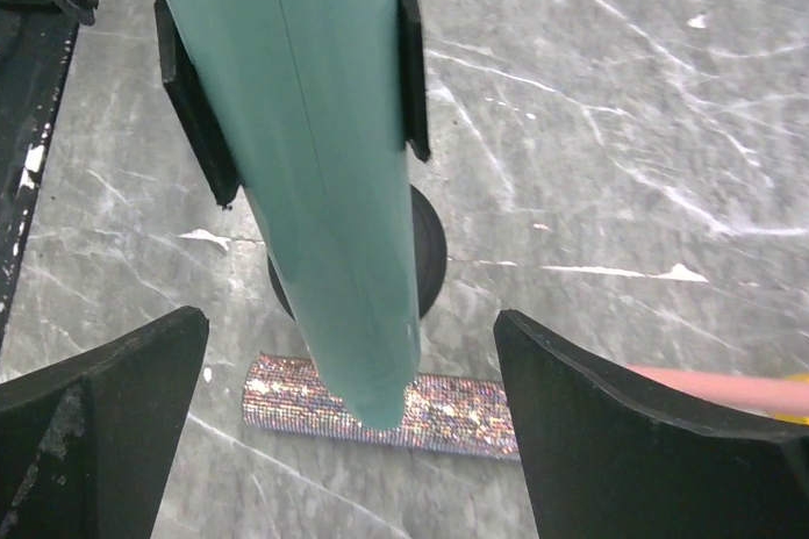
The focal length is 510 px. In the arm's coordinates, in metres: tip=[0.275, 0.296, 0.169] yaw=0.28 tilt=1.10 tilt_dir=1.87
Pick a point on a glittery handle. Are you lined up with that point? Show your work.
Glittery handle: at (457, 416)
Going straight down, the gripper lands at: (346, 321)
Offset right in the image ≈ 0.049 m
Offset up in the image ≈ -0.036 m
Image right, in the arm's axes = (cos(yaw), sin(yaw)) = (cos(0.28), sin(0.28)) = (0.961, 0.276)
Image up, in the arm's axes = (-sin(yaw), cos(yaw)) = (-0.276, 0.961)
Move = offset right · image right + offset up · image up = 0.049 · (0.961, 0.276) + (-0.036) · (-0.276, 0.961) = (0.057, -0.021) m
New position = tip + move = (0.275, 0.296) + (0.057, -0.021) = (0.332, 0.275) m
Length of the move = √(0.057² + (-0.021)²) = 0.061 m
Lined up (within 0.02 m)? 0.061 ≥ 0.02, so no
